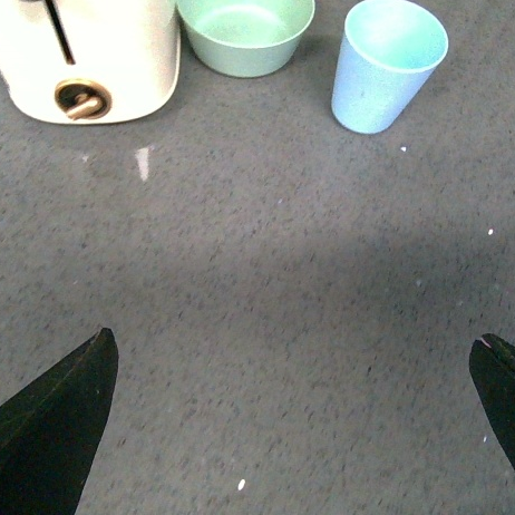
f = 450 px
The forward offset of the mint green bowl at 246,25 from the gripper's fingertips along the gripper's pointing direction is 39.8 centimetres.
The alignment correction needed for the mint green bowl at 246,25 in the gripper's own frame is 1.1 centimetres to the left and 4.7 centimetres up.
